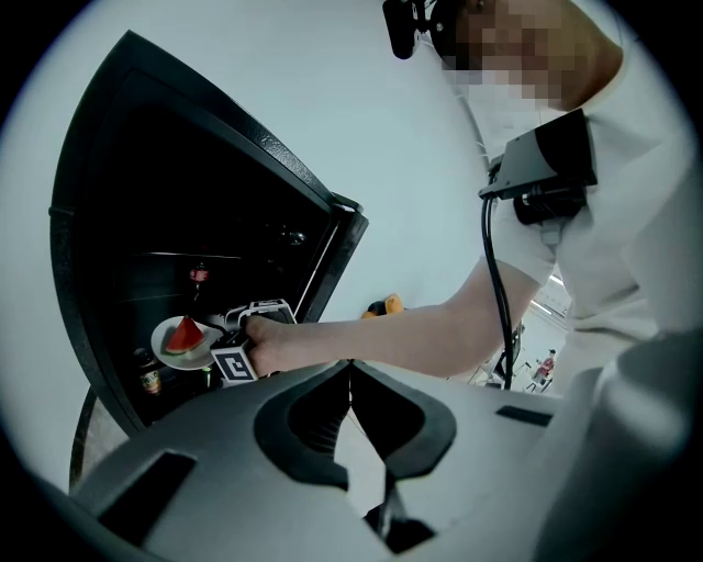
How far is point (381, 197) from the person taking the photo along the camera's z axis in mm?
955

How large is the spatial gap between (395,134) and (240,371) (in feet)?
4.043

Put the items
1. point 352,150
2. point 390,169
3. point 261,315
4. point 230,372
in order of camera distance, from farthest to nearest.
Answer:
point 390,169 → point 352,150 → point 261,315 → point 230,372

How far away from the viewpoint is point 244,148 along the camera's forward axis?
4.27 inches

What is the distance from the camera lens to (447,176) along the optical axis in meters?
1.161

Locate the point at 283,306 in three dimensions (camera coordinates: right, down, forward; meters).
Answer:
(-0.114, 0.045, 0.265)

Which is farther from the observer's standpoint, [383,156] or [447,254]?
[447,254]

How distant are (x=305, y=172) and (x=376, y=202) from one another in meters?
0.867

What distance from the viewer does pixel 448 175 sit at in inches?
45.61

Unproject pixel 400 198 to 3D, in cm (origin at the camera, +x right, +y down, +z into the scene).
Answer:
(32.9, -55.6, 103.0)

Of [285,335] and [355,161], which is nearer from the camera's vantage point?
[285,335]

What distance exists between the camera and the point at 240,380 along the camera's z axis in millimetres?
172

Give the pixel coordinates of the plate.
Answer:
(178, 362)

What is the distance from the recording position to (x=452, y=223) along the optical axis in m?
1.490

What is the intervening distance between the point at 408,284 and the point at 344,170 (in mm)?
1161

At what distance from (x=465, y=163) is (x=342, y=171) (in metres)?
1.324

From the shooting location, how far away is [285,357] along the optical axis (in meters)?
0.191

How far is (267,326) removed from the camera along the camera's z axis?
0.701 ft
